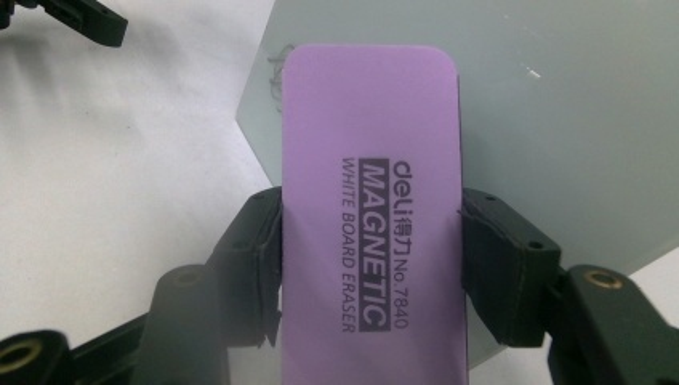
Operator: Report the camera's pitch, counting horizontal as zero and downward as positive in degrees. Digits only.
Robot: 51
